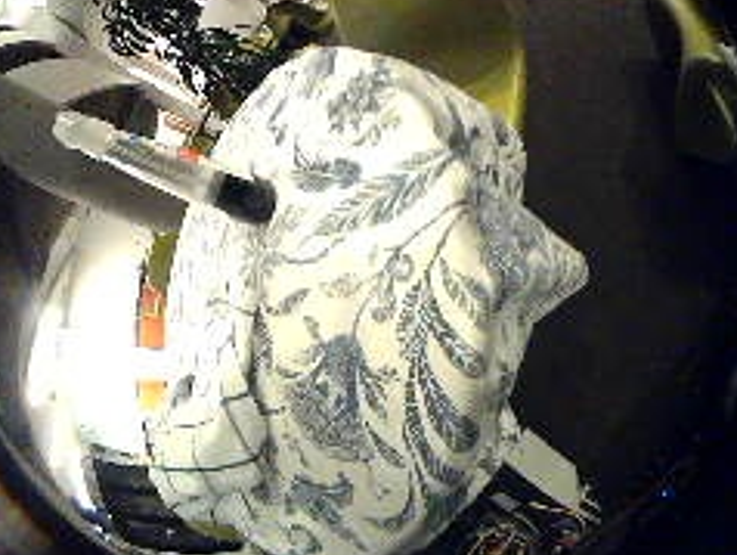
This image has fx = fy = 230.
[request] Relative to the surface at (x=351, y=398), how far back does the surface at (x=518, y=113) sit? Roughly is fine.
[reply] roughly 20 centimeters
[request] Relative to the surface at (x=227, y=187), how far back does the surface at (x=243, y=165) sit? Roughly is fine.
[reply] roughly 14 centimeters
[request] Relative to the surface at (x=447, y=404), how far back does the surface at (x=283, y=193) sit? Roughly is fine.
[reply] roughly 11 centimeters
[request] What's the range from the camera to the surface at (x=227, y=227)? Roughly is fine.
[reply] roughly 31 centimeters
